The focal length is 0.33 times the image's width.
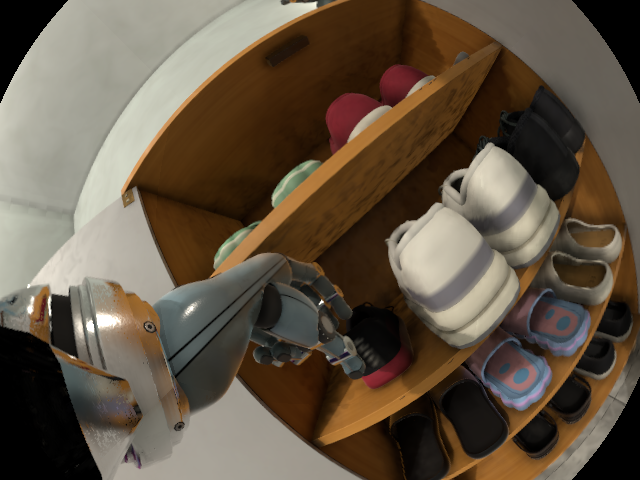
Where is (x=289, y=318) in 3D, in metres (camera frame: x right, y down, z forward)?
(-0.016, 0.041, 0.104)

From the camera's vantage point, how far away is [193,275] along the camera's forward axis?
0.23 m

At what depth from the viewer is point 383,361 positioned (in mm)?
180

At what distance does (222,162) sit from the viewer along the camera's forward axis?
32.8cm

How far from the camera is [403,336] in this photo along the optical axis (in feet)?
0.72

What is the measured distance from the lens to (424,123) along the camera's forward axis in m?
0.22

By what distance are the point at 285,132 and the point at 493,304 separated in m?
0.43

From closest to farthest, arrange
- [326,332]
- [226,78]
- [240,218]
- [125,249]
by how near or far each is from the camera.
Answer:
[326,332] → [125,249] → [226,78] → [240,218]

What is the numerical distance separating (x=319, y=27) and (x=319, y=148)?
317 millimetres

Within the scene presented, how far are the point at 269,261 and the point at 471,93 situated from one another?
0.45 meters

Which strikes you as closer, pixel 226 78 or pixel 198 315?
pixel 198 315

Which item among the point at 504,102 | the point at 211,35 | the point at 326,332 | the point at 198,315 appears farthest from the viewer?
the point at 211,35

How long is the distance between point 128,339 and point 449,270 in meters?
0.18

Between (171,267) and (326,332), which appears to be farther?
(171,267)

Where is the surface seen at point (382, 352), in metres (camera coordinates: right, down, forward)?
(0.062, 0.112, 0.182)

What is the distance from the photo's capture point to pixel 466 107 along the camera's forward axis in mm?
323

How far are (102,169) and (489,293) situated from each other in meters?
1.93

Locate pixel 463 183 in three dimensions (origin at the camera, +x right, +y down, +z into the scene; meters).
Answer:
(0.141, -0.055, 0.167)

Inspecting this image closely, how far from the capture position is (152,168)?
0.733 feet

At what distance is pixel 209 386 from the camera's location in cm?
4.7

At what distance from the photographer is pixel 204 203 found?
1.230 ft

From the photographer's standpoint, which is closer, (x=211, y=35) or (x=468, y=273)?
(x=468, y=273)

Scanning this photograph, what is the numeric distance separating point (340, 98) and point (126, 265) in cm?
32.6
